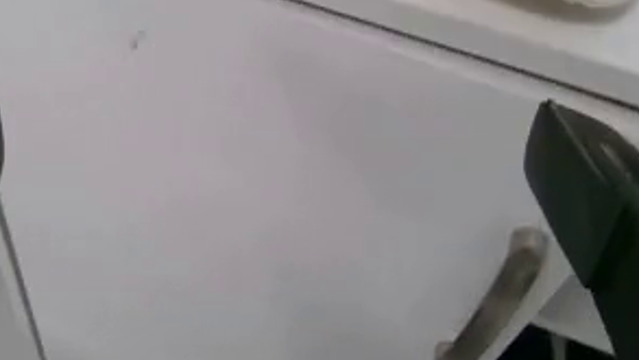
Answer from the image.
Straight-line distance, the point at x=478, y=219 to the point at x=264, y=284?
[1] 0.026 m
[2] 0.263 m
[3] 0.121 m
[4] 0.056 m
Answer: [3]
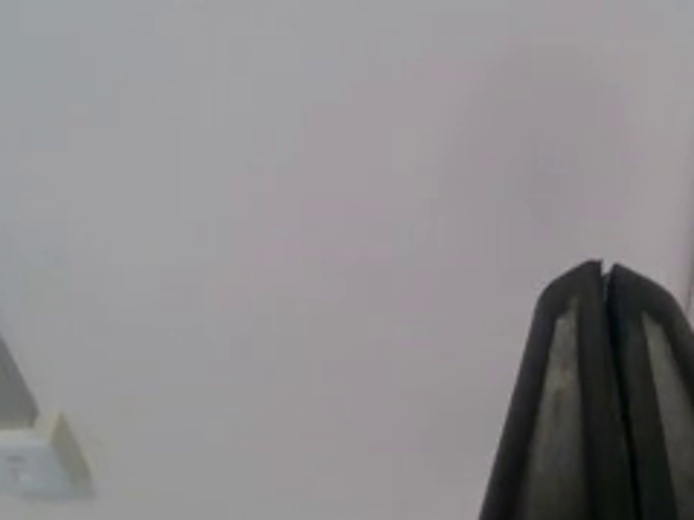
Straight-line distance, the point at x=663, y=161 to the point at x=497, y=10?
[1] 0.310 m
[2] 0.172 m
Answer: [2]
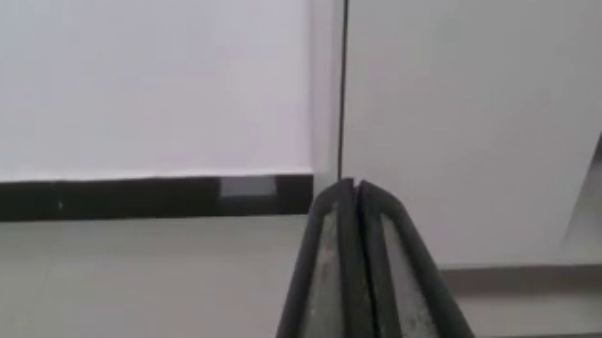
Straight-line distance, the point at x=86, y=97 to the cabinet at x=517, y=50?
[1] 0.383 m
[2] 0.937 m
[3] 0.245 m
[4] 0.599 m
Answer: [4]
